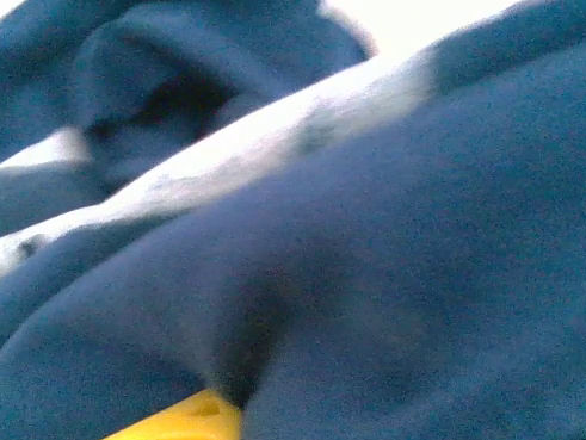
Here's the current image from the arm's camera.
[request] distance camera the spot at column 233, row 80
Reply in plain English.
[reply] Estimated at 20.7cm.
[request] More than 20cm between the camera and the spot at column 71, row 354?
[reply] No
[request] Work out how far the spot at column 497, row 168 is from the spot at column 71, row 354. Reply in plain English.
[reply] About 8.7cm, straight-line.
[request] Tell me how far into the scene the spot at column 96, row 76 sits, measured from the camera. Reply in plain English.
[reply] The spot at column 96, row 76 sits about 20.3cm away.
